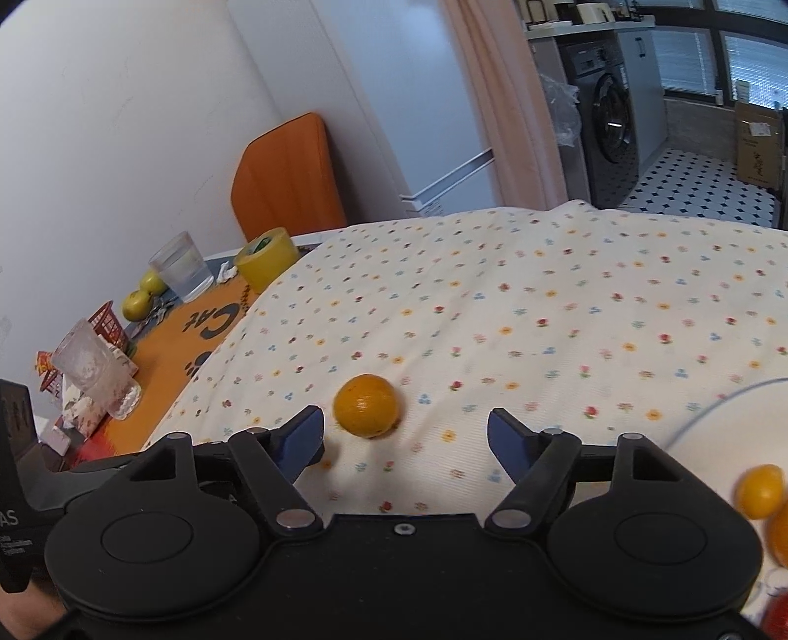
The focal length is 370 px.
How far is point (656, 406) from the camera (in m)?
0.16
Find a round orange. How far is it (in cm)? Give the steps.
Position in the image: (366, 405)
Opposite edges: (354, 435), (383, 378)
Span in the image = sqrt((383 - 354)^2 + (435 - 378)^2) = 64 px
True span ≈ 3.8 cm
Depth = focal length * true span / span in the image = 370 * 3.8 / 64 = 22.0 cm
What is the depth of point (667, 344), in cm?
18.2
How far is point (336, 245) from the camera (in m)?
0.44
